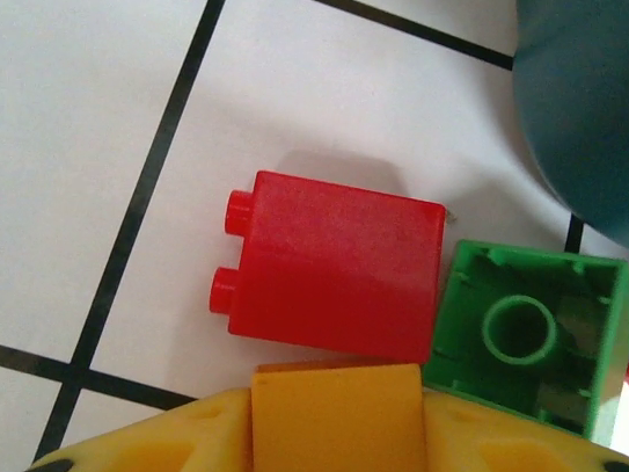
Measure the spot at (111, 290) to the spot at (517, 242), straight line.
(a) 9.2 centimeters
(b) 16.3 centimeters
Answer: a
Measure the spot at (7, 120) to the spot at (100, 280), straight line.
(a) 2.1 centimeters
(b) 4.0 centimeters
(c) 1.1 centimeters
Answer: b
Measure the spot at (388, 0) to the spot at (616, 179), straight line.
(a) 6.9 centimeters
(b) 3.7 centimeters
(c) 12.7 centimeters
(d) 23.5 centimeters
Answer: a
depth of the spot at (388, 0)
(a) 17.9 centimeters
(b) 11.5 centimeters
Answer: b
